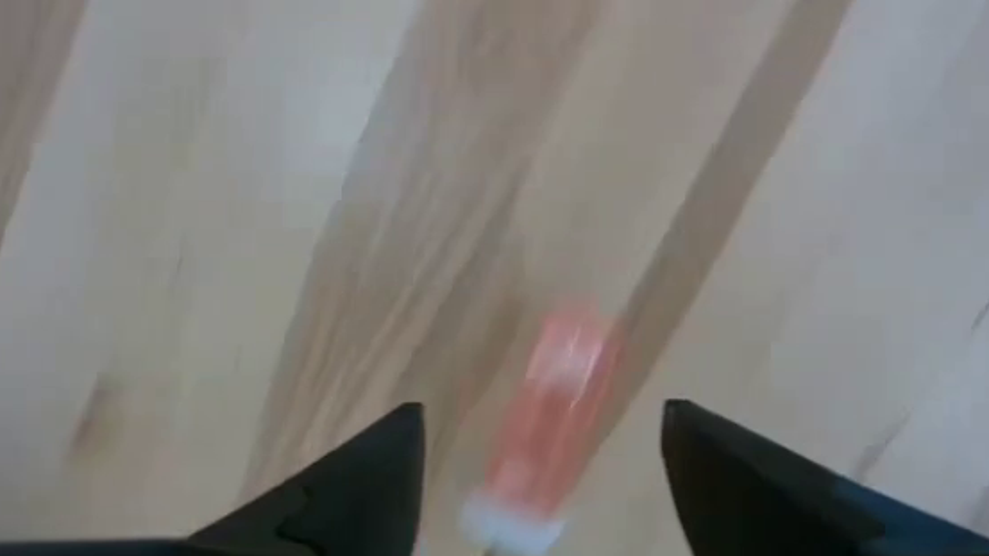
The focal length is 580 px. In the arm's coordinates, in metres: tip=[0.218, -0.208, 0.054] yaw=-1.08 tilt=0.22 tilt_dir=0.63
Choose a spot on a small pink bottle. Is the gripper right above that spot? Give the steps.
Small pink bottle: pixel (542, 429)
Going straight down, the gripper lands at: (532, 364)
Offset right in the image ≈ 0.004 m
Offset up in the image ≈ -0.020 m
Image right, in the arm's axes = (cos(yaw), sin(yaw)) = (cos(-1.08), sin(-1.08)) = (0.471, -0.882)
Image up, in the arm's axes = (-sin(yaw), cos(yaw)) = (0.882, 0.471)
Move = offset right × image right + offset up × image up = 0.004 × (0.471, -0.882) + (-0.020) × (0.882, 0.471) = (-0.016, -0.013) m
Goal = tip + move = (0.218, -0.208) + (-0.016, -0.013) = (0.202, -0.221) m
Distance to move = √((-0.016)² + (-0.013)²) = 0.021 m
Lined up (within 0.02 m)? 0.021 ≥ 0.02, so no
